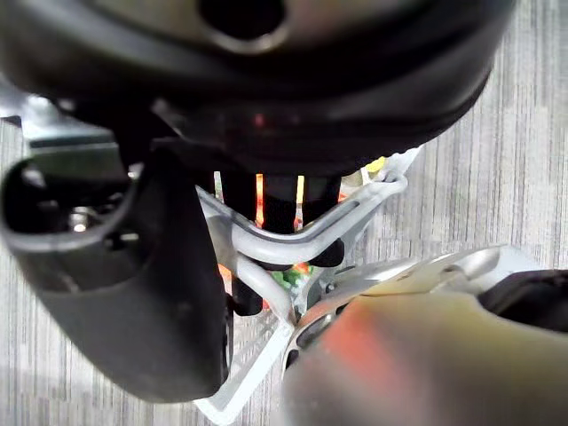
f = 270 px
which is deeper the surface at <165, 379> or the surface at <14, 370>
The surface at <14, 370>
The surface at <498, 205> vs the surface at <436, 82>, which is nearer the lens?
The surface at <436, 82>
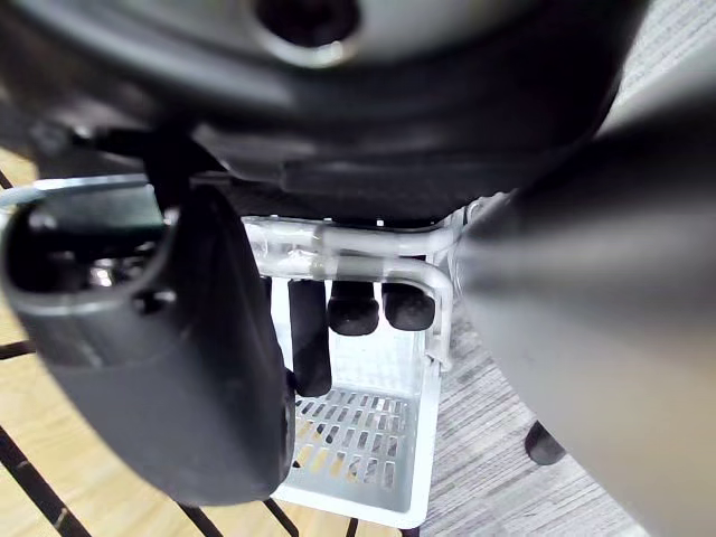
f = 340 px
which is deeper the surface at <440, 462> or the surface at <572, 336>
The surface at <440, 462>
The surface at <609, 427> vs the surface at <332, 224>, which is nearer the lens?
The surface at <609, 427>
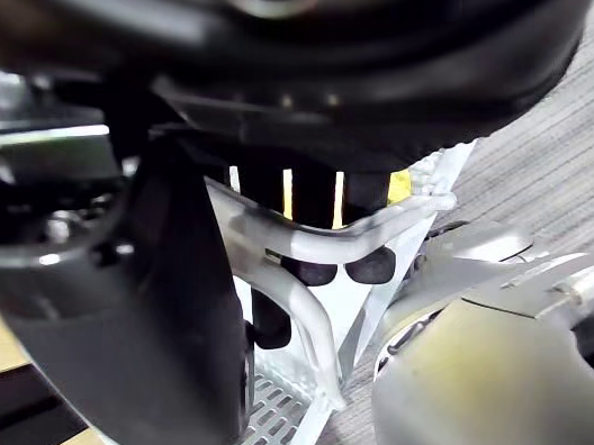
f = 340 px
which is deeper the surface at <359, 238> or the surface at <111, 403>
The surface at <359, 238>
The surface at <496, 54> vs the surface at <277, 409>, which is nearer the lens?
The surface at <496, 54>
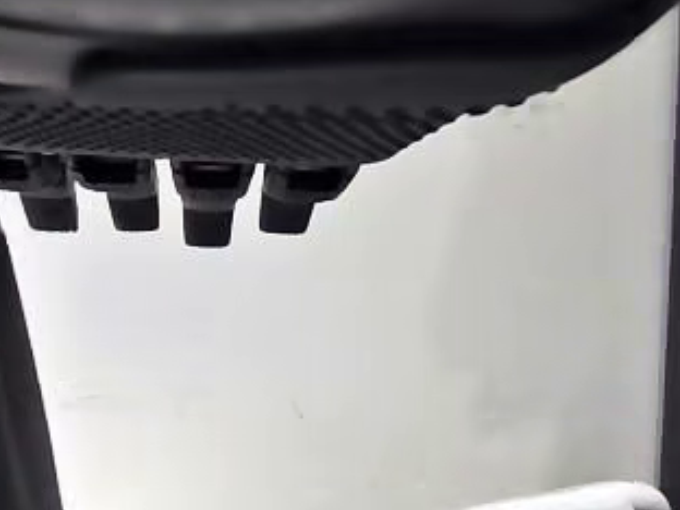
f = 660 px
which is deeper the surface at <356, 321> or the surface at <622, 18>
The surface at <356, 321>
